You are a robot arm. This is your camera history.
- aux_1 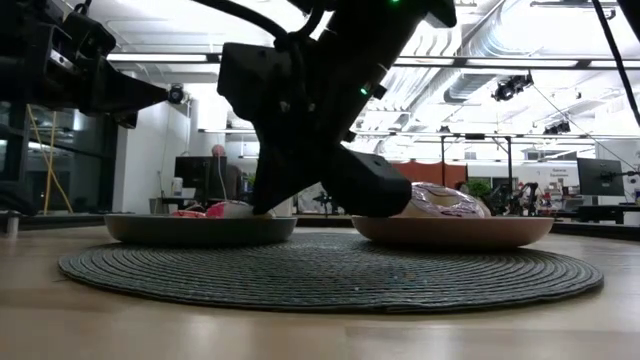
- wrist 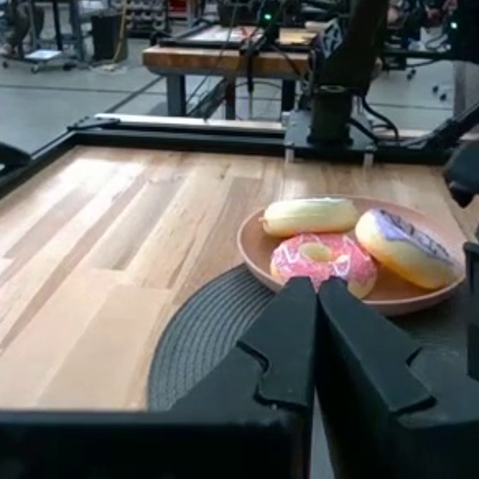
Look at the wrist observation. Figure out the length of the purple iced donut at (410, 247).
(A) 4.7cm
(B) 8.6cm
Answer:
(B) 8.6cm
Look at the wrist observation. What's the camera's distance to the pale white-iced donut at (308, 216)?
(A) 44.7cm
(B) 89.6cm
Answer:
(A) 44.7cm
